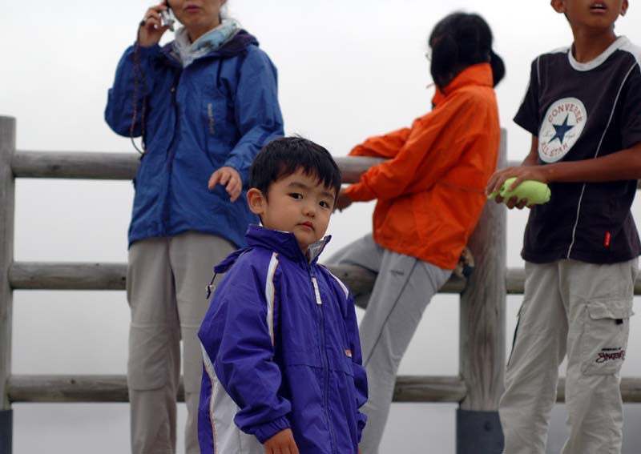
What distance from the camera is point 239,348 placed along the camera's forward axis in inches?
191

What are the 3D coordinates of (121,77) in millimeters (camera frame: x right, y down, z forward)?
(-719, -541, 7612)

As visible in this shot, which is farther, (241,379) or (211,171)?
(211,171)

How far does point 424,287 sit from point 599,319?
178 centimetres

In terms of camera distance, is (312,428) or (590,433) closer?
(312,428)

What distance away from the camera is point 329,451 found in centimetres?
493

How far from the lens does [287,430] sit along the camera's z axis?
15.7 feet

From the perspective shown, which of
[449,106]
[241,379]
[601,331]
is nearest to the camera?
[241,379]

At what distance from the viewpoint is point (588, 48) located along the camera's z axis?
22.2ft

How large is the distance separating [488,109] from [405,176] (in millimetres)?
438

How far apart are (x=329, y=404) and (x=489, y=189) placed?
1871 mm

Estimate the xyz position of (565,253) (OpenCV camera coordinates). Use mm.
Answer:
(761, 82, 6560)

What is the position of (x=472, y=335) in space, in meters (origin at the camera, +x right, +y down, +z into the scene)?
(0.66, 0.48, 9.20)

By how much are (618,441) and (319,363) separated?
5.40 feet

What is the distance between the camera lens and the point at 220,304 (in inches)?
197

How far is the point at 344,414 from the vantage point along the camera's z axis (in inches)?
201

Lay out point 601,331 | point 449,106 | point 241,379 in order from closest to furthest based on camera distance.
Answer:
point 241,379 < point 601,331 < point 449,106

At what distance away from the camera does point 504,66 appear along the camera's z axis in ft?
28.7

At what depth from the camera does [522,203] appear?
6595 mm

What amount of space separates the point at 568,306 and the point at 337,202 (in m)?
2.00

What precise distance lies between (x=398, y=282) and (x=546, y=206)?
4.55ft

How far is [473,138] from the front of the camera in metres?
8.07

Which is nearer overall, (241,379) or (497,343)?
(241,379)
